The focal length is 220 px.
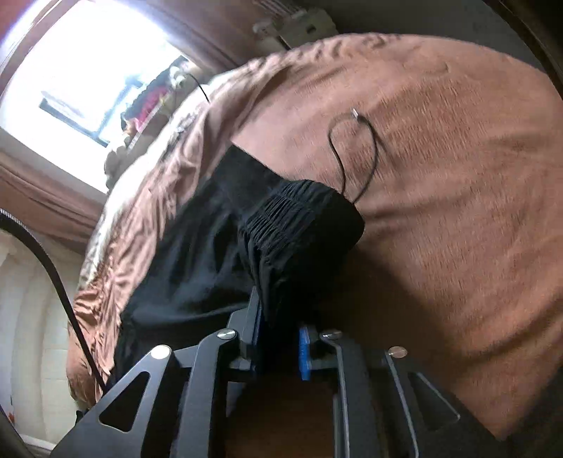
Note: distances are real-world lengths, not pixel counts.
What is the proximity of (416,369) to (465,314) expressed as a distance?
4.7 cm

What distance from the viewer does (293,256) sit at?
84 mm

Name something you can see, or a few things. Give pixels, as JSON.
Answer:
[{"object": "drawstring", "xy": [375, 150]}, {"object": "gathered waistband", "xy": [296, 218]}]

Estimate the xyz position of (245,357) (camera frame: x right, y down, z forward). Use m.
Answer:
(-0.012, 0.040, 0.070)

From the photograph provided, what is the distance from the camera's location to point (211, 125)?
343 mm

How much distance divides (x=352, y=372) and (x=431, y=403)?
31 millimetres

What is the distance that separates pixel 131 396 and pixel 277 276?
6.9 centimetres

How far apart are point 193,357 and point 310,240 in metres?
0.061

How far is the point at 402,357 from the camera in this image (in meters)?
0.062

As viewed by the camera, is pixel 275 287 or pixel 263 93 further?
pixel 263 93

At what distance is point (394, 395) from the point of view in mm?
51

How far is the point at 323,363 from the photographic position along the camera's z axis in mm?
68

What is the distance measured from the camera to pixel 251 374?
6.5cm

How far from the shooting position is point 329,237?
0.087 metres

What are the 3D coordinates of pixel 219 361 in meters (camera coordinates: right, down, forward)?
(-0.020, 0.039, 0.063)

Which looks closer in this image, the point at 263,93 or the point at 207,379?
the point at 207,379

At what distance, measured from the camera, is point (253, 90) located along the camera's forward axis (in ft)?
1.056
